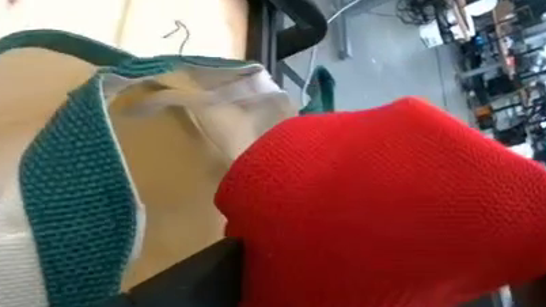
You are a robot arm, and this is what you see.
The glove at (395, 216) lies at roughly 3 inches from the camera.
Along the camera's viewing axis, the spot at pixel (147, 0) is 13 inches out.
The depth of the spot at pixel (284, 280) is 4 inches.
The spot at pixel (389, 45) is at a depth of 153 inches.
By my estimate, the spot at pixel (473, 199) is 3 inches from the camera.
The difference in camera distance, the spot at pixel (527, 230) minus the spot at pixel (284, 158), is -1 inch.
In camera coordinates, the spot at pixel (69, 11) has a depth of 11 inches.
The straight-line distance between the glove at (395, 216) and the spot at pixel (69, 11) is 10 inches.
